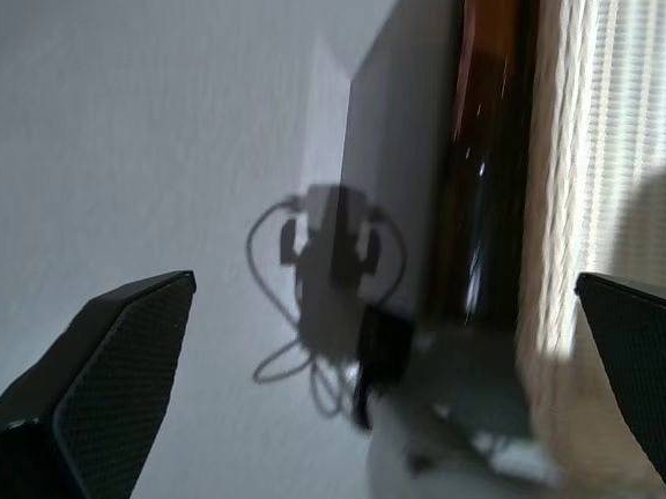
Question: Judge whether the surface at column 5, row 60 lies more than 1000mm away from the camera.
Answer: no

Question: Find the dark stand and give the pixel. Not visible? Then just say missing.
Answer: column 475, row 135

